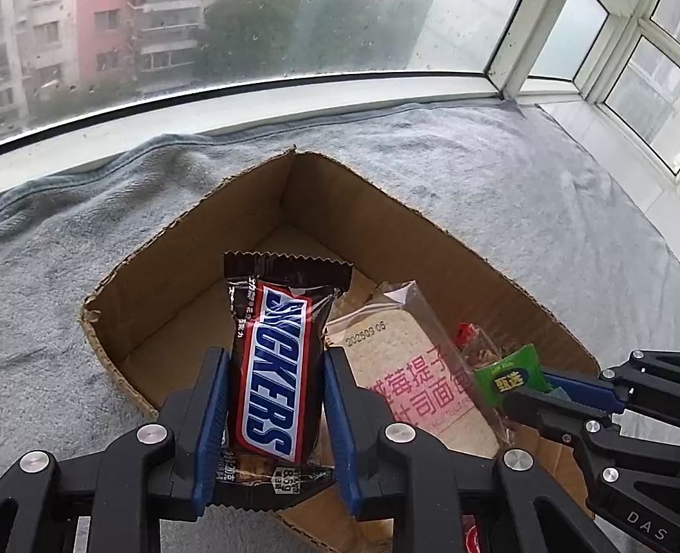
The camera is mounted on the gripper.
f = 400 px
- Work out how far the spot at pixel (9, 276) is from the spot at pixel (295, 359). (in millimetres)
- ~205 millimetres
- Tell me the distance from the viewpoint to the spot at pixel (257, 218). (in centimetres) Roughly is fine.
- Somewhere near 24 centimetres.
